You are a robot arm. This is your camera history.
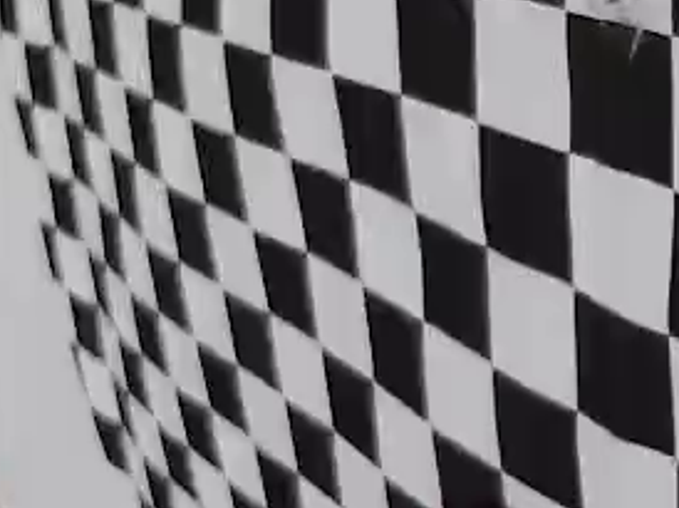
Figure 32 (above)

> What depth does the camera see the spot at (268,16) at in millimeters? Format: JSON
{"estimate_mm": 243}
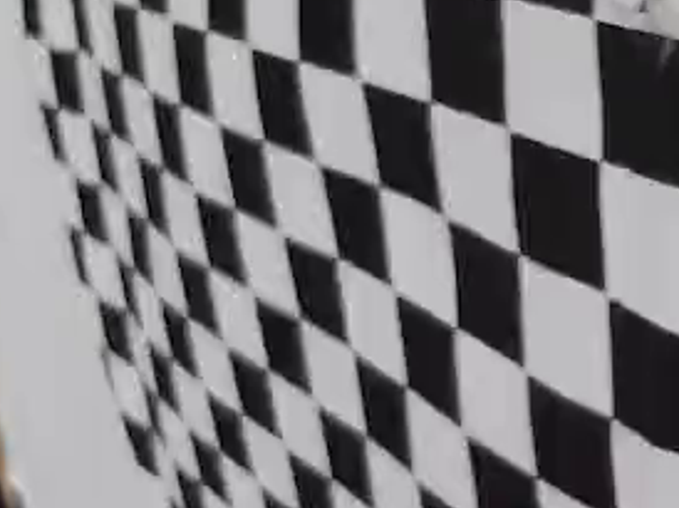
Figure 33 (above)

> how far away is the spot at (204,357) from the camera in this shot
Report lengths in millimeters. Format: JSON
{"estimate_mm": 341}
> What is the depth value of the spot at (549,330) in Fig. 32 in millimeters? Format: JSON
{"estimate_mm": 196}
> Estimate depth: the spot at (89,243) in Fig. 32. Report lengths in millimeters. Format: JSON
{"estimate_mm": 379}
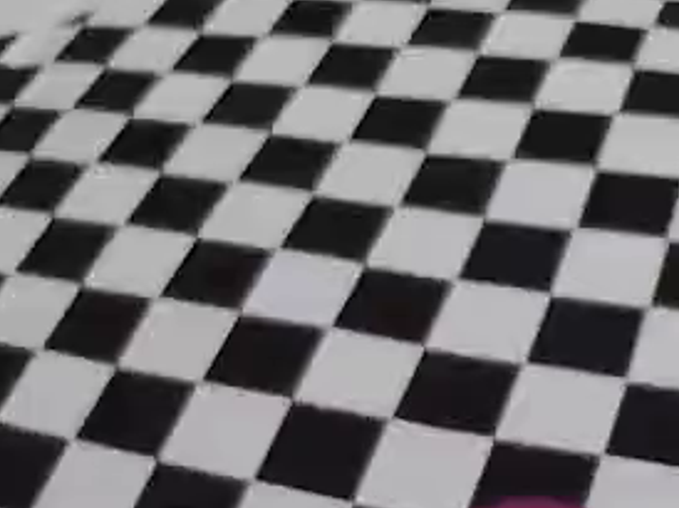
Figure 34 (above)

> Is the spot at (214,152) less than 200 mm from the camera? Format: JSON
{"estimate": false}
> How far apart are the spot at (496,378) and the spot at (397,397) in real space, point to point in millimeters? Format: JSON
{"estimate_mm": 19}
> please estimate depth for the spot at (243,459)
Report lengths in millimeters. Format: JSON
{"estimate_mm": 249}
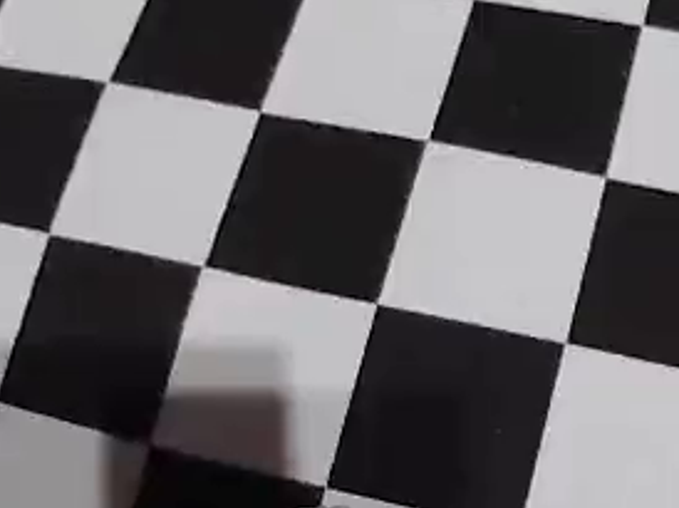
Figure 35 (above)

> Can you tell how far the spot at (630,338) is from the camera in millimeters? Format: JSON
{"estimate_mm": 137}
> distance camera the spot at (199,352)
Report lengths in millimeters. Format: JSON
{"estimate_mm": 145}
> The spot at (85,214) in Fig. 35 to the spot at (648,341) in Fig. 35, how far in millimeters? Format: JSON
{"estimate_mm": 65}
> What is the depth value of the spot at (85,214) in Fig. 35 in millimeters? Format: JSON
{"estimate_mm": 154}
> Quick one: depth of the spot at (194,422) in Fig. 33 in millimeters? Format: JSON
{"estimate_mm": 367}
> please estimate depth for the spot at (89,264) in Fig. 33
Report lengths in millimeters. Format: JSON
{"estimate_mm": 411}
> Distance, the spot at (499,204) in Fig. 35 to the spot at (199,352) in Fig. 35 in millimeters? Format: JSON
{"estimate_mm": 36}
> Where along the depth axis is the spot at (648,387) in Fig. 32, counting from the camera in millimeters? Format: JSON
{"estimate_mm": 180}
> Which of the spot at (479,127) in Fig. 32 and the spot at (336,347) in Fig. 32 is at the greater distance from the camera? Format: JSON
{"estimate": "spot at (336,347) in Fig. 32"}
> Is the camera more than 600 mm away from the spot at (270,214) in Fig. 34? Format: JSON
{"estimate": false}
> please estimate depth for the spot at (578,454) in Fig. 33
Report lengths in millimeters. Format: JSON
{"estimate_mm": 207}
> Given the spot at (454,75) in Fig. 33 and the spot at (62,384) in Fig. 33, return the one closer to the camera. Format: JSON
{"estimate": "spot at (454,75) in Fig. 33"}
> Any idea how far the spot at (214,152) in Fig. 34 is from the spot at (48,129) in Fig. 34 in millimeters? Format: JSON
{"estimate_mm": 52}
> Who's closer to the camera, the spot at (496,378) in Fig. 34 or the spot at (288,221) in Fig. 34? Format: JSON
{"estimate": "spot at (496,378) in Fig. 34"}
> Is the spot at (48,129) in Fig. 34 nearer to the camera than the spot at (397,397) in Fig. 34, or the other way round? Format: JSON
{"estimate": "spot at (397,397) in Fig. 34"}
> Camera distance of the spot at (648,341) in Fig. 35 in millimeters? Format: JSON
{"estimate_mm": 137}
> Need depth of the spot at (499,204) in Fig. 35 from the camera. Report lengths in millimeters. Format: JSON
{"estimate_mm": 146}
